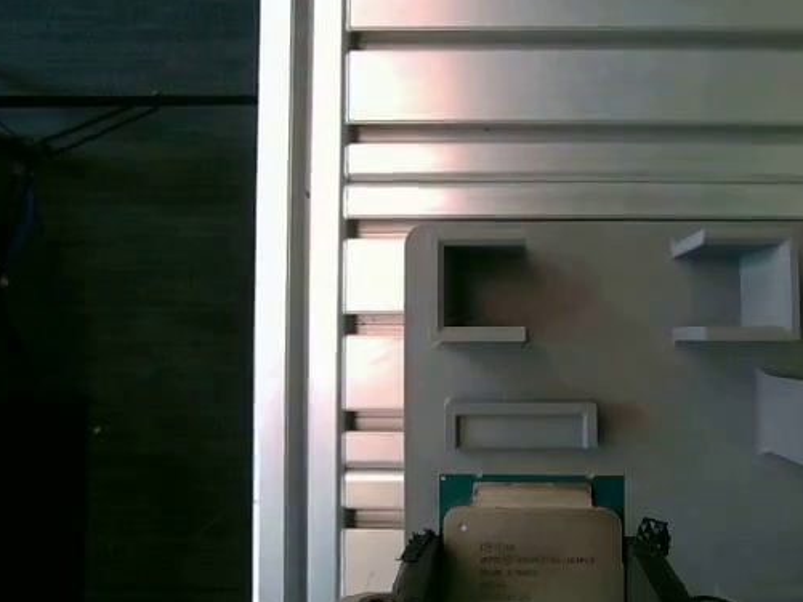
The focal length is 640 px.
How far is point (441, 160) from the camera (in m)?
0.265
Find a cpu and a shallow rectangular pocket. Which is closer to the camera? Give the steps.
Cpu: at (531, 591), depth ≈ 15.1 cm
Shallow rectangular pocket: at (520, 426), depth ≈ 24.4 cm
Depths: 15.1 < 24.4
Closer to the camera: cpu
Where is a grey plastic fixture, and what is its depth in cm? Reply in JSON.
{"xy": [624, 367], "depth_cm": 25.3}
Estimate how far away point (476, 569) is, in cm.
15.2
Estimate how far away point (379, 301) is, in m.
0.262
